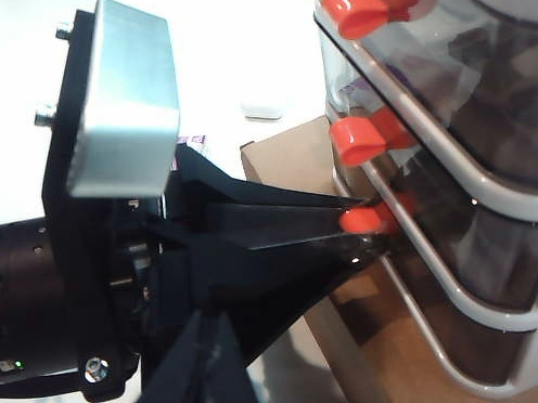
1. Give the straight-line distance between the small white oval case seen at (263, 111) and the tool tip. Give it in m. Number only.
0.364
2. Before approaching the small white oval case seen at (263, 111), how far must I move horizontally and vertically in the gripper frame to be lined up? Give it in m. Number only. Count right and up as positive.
[0.007, -0.132]
